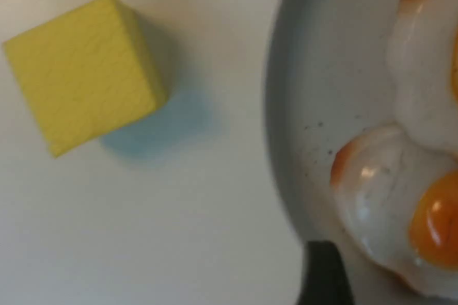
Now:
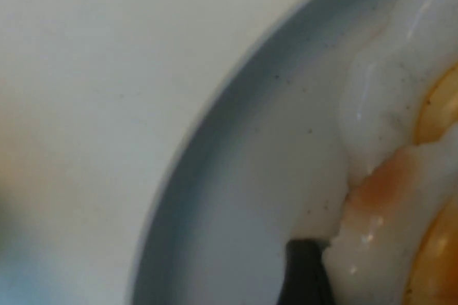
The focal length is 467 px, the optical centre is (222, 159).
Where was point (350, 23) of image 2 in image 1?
out of view
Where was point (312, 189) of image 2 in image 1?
[368, 28]
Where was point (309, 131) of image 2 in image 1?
out of view
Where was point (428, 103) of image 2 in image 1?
out of view
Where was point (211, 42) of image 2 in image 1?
out of view
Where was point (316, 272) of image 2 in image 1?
on the gripper
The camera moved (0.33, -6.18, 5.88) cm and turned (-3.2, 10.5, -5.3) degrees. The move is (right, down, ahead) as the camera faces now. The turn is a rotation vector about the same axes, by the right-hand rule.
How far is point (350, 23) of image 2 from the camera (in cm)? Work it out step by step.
In image 1: out of view, so can't triangulate
Depth ≈ 11.2 cm
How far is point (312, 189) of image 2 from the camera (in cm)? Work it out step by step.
In image 1: (368, 28)
Lens distortion: small
Corrected for the turn = (368, 28) rotated by (3.2, -10.5, 5.3) degrees = (292, 15)
Parallax in y = 15 − 189 = -174 px
Pixels from centre = 15 − 159 = -144 px
Depth = (focal length × move down − pixels from centre × move ahead) ÷ parallax = (467 × (-6.18) − (-144) × 5.88) ÷ (-174) = (-2886.06 − (-846.72)) ÷ (-174) = -2039.34 ÷ (-174) = 11.7 cm
